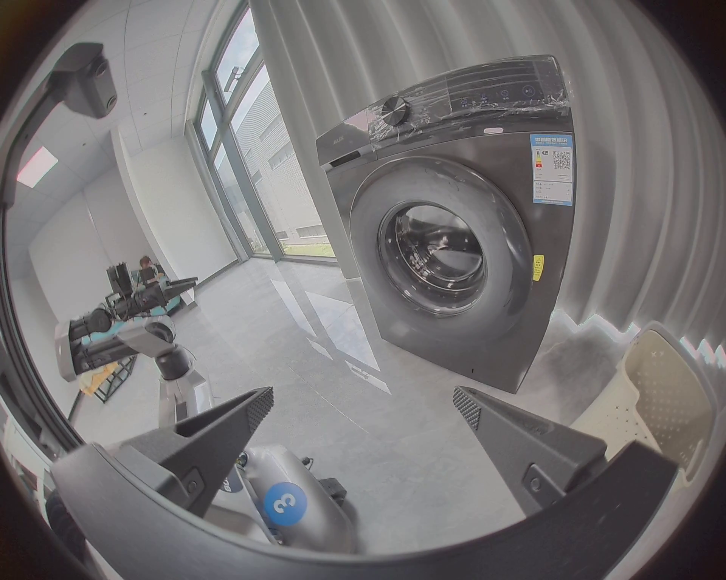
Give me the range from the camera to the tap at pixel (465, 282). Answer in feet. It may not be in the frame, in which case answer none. none
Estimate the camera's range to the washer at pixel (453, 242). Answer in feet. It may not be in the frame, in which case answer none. 1.5 ft
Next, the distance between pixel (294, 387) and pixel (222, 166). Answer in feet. 11.5 ft
